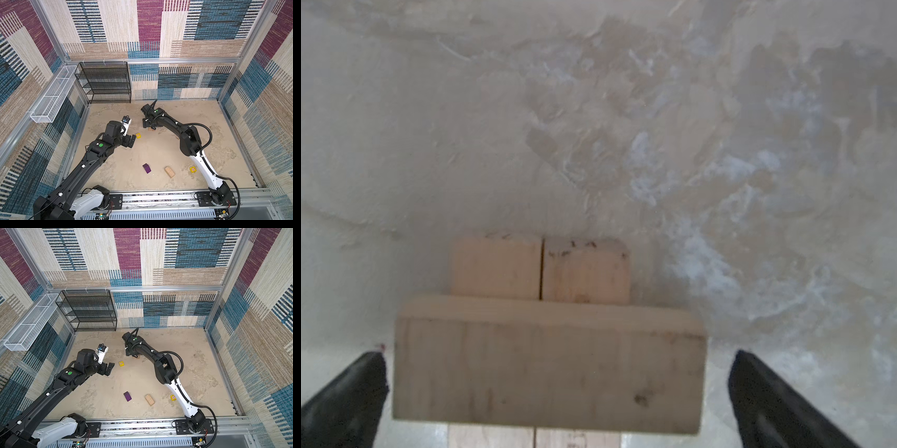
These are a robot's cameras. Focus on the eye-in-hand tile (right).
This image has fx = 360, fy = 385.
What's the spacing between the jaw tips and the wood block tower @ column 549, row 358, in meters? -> 0.012 m.
